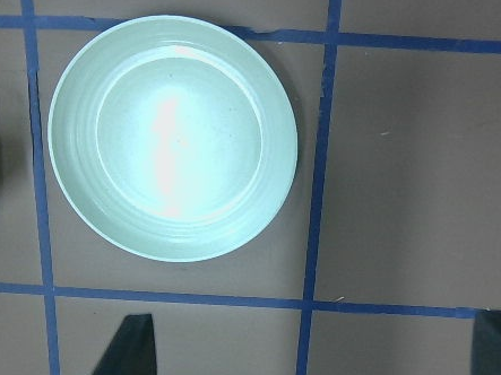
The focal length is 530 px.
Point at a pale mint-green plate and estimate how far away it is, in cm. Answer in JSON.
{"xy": [171, 131], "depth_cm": 42.9}
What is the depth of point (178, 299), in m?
0.484
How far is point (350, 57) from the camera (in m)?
0.417
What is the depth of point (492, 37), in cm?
41.2
